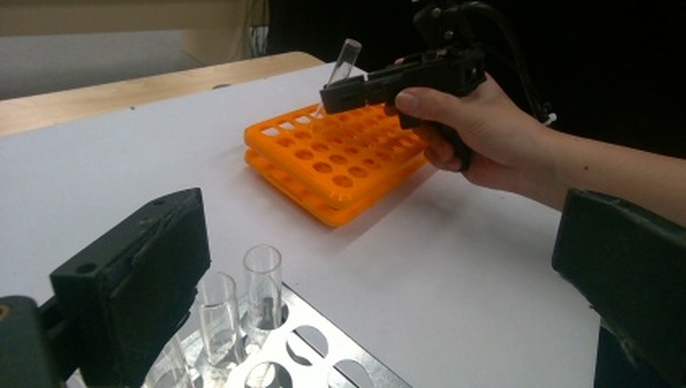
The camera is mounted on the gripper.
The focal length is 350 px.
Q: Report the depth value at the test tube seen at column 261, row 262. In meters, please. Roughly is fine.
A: roughly 0.14 m
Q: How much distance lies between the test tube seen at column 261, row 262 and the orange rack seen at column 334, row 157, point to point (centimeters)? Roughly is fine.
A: roughly 19 cm
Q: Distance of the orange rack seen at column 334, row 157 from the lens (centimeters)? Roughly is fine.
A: roughly 32 cm
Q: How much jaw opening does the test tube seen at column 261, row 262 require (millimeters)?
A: roughly 13 mm
